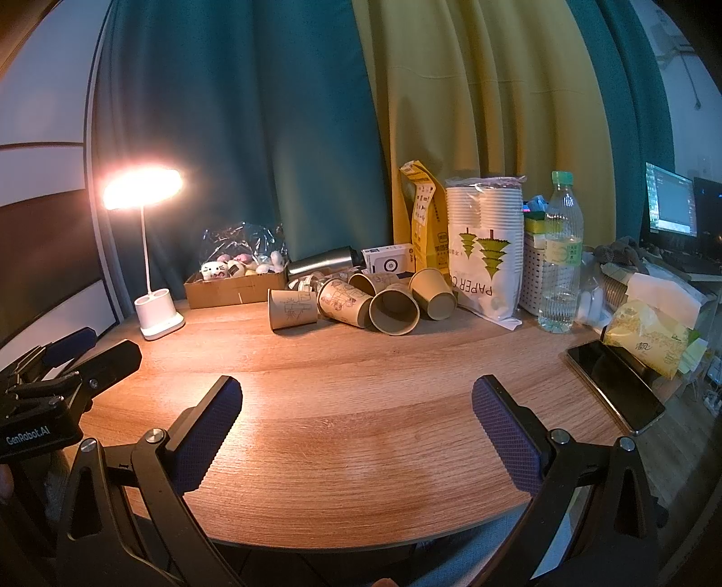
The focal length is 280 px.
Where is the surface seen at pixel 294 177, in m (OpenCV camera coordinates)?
(-0.141, -0.265, 0.573)

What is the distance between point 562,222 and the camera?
30.1 cm

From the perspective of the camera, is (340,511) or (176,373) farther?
(176,373)

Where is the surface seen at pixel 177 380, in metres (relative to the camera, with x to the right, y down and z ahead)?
(-0.272, 0.128, 0.343)

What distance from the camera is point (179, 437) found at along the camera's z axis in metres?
0.065

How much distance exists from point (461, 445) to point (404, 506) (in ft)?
0.263

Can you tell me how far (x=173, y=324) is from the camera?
1.630 feet

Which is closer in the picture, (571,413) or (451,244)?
(571,413)

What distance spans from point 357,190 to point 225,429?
60.2 centimetres

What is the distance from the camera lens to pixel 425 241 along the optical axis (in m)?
0.508

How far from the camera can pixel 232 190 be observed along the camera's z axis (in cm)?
60.1

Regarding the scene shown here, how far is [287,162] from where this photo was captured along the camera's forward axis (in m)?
0.554

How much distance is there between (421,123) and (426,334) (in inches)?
18.36

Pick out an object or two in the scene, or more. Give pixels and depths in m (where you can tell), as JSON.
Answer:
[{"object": "lit white desk lamp", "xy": [158, 316], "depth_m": 0.491}, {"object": "steel flask", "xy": [325, 262], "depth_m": 0.619}, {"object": "water bottle", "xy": [562, 258]}, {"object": "phone", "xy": [614, 384]}]

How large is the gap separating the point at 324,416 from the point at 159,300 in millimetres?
462

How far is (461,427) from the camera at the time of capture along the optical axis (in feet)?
0.788

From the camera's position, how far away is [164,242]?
59.5 cm

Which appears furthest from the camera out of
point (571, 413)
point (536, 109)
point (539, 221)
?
point (536, 109)
